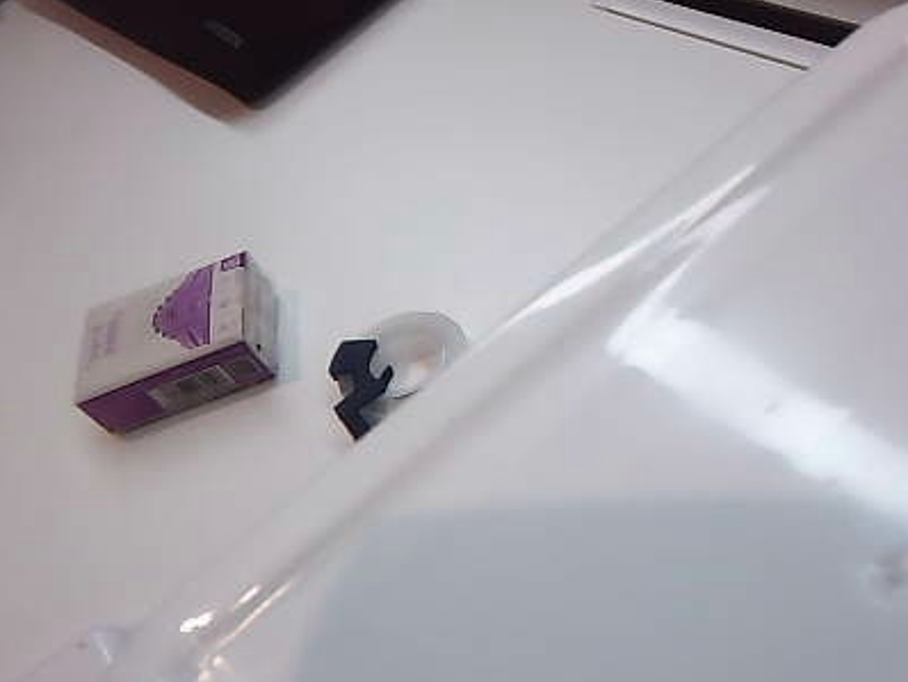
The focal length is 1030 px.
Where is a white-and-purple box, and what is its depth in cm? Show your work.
Pixel: (188, 341)
Edge pixels: (78, 380), (277, 307)
Apparent size = √((277 - 78)² + (380 - 307)²) = 212 px
True size ≈ 8.1 cm
Distance from the camera = focal length · true size / apparent size = 1030 · 8.1 / 212 = 39.4 cm
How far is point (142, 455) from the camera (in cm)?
40.8
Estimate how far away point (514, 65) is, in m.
0.48
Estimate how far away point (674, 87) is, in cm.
42.9
